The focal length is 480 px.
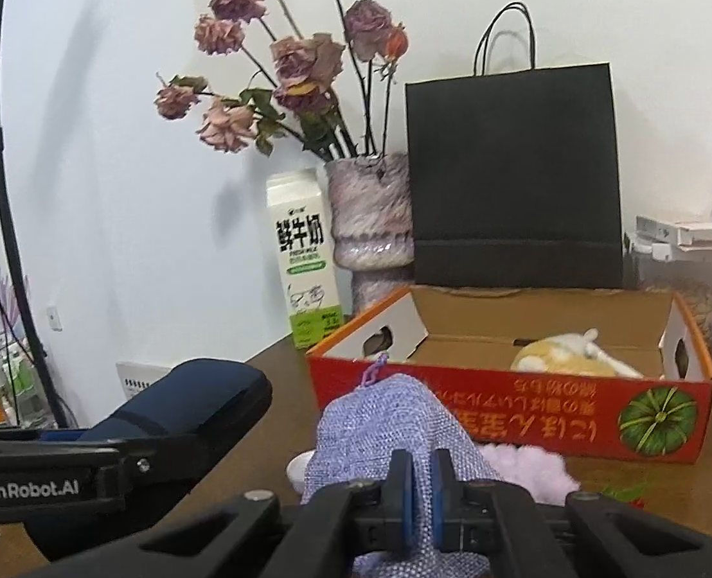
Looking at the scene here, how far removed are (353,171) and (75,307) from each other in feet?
3.59

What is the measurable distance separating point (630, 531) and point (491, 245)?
0.49 meters

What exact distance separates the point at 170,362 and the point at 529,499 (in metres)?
1.12

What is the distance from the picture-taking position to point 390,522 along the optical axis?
8.6 cm

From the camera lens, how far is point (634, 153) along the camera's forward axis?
0.52 m

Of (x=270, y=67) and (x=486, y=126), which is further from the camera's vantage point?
(x=270, y=67)

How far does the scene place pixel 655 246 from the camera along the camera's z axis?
43.0 cm

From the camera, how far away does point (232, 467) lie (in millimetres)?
377

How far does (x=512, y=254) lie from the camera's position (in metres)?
0.53

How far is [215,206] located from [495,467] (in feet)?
2.52

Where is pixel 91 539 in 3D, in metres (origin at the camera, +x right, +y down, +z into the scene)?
(-0.092, 0.078, 0.125)

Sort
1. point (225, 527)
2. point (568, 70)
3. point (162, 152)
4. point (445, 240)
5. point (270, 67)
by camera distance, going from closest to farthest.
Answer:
1. point (225, 527)
2. point (568, 70)
3. point (445, 240)
4. point (270, 67)
5. point (162, 152)

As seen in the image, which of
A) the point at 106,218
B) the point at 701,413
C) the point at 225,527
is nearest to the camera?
the point at 225,527

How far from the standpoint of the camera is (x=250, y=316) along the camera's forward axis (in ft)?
2.98

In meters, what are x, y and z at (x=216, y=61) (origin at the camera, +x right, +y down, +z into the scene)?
(-0.270, -0.428, 0.797)

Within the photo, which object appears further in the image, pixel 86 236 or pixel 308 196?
pixel 86 236

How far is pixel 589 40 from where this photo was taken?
0.51 meters

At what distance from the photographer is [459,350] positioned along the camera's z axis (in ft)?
1.78

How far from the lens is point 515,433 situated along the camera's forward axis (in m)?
0.33

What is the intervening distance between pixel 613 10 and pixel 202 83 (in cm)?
56.5

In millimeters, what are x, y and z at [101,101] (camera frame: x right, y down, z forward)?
(-626, -468, 980)

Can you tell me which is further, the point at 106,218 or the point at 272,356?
the point at 106,218

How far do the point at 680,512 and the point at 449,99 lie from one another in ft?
1.58
